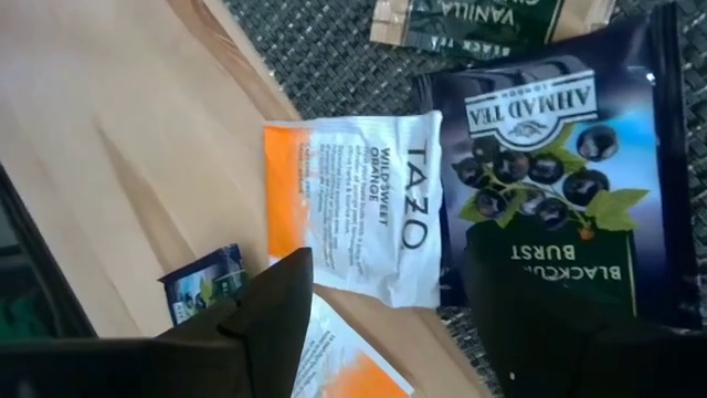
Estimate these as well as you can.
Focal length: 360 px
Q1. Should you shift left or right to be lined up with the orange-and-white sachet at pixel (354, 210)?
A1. Relative to the gripper, the orange-and-white sachet at pixel (354, 210) is on the left.

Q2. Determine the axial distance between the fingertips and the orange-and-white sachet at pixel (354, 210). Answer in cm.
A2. To be level with the orange-and-white sachet at pixel (354, 210), the gripper must still advance 2.4 centimeters.

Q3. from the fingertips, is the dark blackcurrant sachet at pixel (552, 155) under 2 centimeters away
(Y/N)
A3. N.

